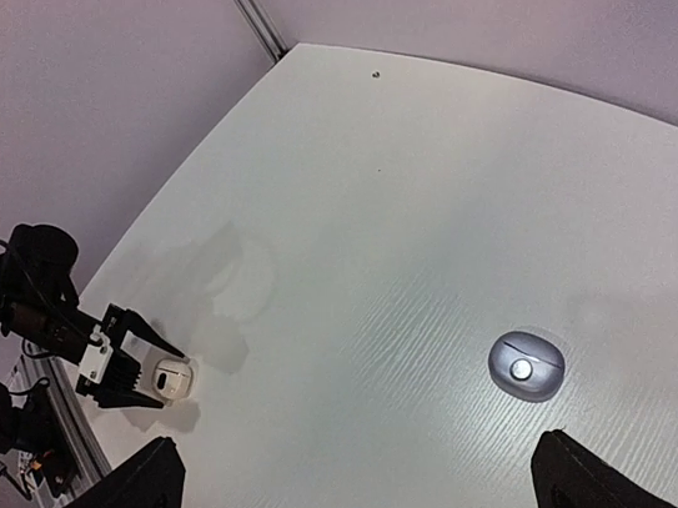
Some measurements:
Query: Which one is less deep in the scene, point column 388, row 300 or point column 196, row 159?
Options: point column 388, row 300 | point column 196, row 159
Result: point column 388, row 300
Query: Compare the depth of point column 467, row 443 and point column 619, row 76. Which is farther?
Options: point column 619, row 76 | point column 467, row 443
Result: point column 619, row 76
Query: What's the distance to point column 371, row 192 from the camera position?
Options: 1038 millimetres | 102 millimetres | 479 millimetres | 221 millimetres
Result: 479 millimetres
Query: Q: distance between point column 371, row 192 and point column 388, row 300?
Options: 200 millimetres | 137 millimetres | 293 millimetres
Result: 137 millimetres
Query: i need the depth for point column 350, row 454
Options: 344 millimetres | 515 millimetres | 230 millimetres
Result: 344 millimetres
Query: Where along the depth axis is point column 30, row 307, counting from the camera?
Options: 673 millimetres | 168 millimetres | 336 millimetres
Result: 336 millimetres
